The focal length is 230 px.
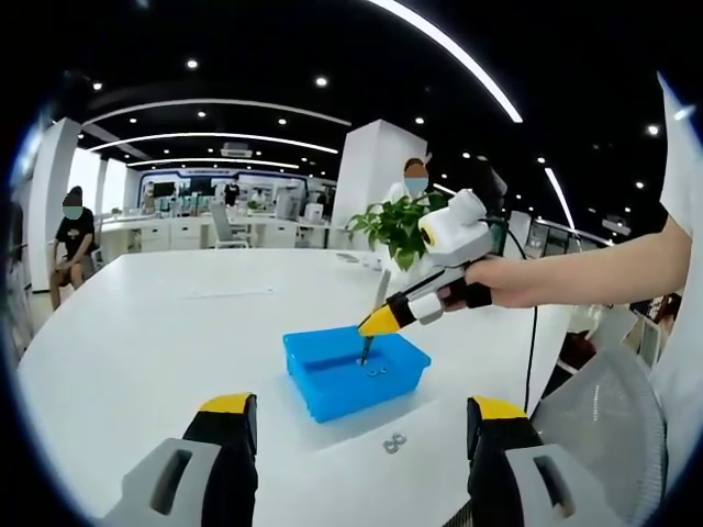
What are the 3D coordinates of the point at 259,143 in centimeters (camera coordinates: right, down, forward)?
(-230.8, -315.7, 399.3)

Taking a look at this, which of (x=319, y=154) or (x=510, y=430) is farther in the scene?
(x=319, y=154)

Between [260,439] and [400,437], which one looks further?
[400,437]

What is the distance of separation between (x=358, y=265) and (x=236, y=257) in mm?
521

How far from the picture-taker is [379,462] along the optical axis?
0.18m

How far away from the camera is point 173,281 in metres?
0.49

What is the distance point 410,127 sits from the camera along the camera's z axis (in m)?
2.89

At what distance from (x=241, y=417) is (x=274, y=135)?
509.4 cm

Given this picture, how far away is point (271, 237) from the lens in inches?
100.39

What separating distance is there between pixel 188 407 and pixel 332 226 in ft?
10.49

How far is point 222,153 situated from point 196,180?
0.90m

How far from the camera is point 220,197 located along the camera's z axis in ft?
13.77

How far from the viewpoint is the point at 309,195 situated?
4.91m

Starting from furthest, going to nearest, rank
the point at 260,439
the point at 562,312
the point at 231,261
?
1. the point at 562,312
2. the point at 231,261
3. the point at 260,439

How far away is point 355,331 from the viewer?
0.35 metres

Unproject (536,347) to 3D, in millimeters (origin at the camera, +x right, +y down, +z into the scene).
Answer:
(447, 159, 465)

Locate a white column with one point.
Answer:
[375,177]

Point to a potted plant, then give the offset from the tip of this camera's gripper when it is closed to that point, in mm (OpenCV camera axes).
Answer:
(397, 225), offset (101, -254, 605)

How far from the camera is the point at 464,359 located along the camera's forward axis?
0.40 m
